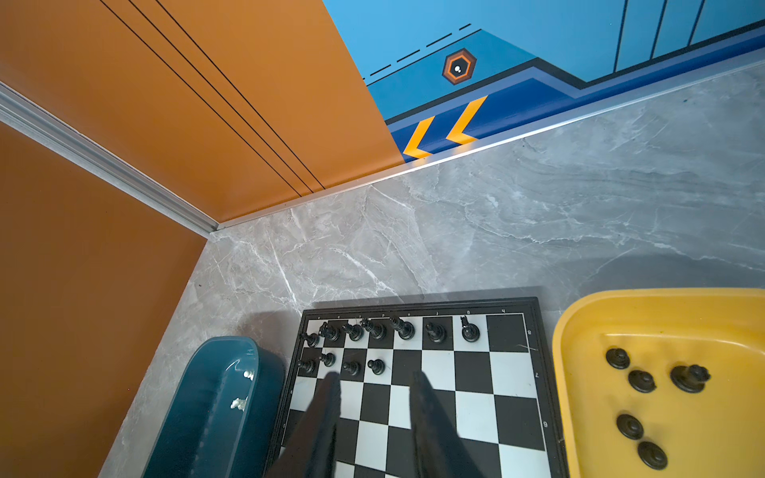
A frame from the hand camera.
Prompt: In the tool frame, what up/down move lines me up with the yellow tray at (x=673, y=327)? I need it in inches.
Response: 3.0 inches down

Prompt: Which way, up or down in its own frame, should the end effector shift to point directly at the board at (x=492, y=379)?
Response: down

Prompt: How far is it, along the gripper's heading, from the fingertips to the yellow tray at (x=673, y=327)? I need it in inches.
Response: 3.9 inches

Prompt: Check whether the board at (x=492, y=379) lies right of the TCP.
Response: yes

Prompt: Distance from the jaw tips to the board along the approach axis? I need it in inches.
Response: 4.2 inches

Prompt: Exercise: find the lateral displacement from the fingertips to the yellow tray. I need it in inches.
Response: 9.8 inches to the right

